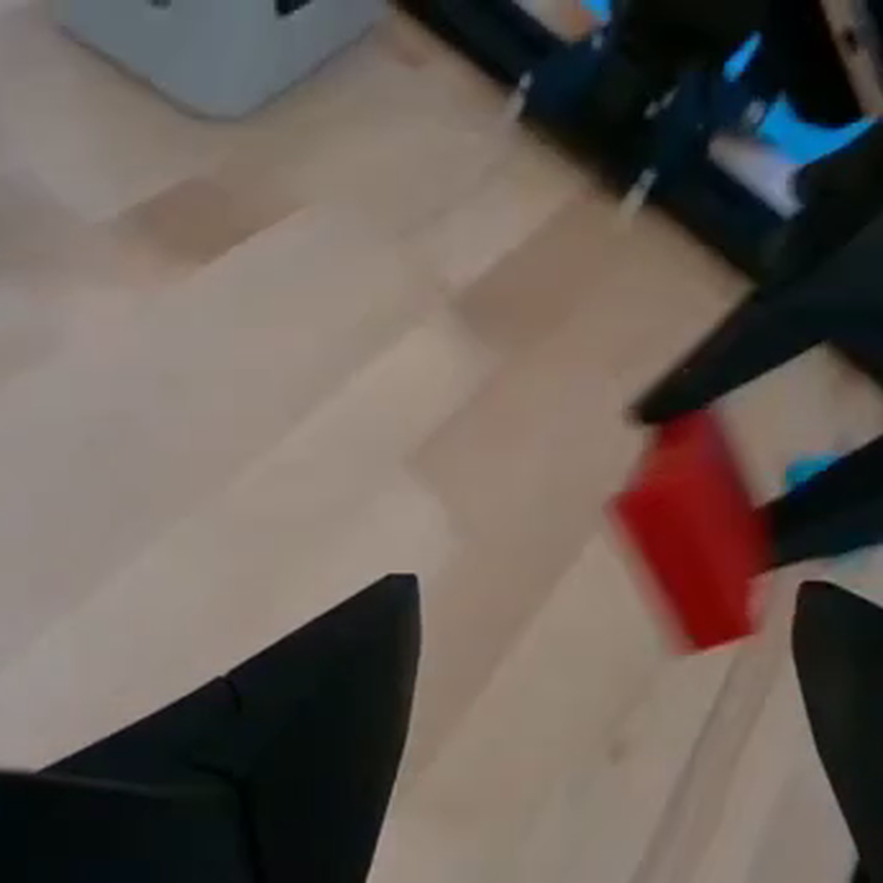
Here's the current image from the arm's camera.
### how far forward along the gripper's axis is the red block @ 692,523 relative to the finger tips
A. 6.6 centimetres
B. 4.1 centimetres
B

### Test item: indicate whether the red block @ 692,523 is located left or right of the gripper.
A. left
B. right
B

